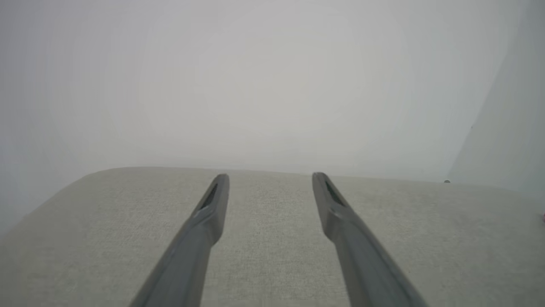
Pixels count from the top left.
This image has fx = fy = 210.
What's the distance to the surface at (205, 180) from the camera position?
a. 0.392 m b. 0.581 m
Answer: a.
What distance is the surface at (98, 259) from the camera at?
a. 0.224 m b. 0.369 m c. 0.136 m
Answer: a.
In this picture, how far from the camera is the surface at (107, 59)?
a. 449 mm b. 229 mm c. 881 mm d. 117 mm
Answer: a.
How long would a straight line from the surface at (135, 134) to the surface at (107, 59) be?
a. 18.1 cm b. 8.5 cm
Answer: a.
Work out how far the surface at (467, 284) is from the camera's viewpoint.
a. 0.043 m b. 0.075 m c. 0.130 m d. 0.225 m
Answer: d.
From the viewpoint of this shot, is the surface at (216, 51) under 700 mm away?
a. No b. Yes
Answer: b.
